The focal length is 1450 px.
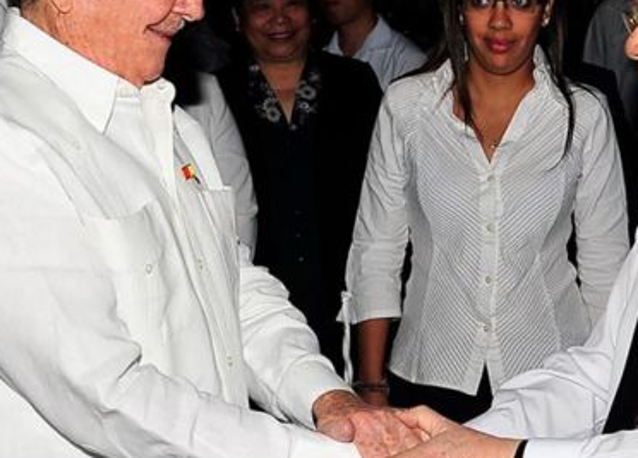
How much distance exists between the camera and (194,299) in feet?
8.16

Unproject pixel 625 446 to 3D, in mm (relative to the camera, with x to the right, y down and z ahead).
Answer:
(467, 333, 2194)

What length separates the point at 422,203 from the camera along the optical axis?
395 centimetres

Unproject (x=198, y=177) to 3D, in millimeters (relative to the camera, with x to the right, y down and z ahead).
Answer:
(-222, -95, 2708)

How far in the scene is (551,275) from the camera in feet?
12.7

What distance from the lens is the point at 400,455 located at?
8.77 feet

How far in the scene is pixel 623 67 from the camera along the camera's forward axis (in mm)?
6447

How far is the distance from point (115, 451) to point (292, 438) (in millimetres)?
308

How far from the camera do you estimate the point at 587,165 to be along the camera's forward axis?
12.8 ft

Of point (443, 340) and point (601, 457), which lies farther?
point (443, 340)

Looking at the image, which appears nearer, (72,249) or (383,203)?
(72,249)

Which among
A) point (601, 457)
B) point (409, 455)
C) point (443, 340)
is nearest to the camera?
point (601, 457)

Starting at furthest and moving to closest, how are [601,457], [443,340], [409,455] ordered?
1. [443,340]
2. [409,455]
3. [601,457]

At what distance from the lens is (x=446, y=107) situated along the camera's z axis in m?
3.96

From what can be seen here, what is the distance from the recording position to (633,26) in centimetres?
244

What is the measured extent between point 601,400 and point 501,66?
1.44 meters

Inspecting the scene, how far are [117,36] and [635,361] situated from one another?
102 centimetres

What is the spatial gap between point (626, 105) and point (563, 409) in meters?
3.69

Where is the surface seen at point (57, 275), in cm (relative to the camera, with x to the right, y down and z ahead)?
(-40, 7, 228)

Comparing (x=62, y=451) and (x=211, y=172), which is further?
(x=211, y=172)

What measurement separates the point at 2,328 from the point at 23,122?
0.33 meters

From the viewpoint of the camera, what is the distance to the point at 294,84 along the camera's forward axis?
504cm

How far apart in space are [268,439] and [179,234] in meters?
0.38
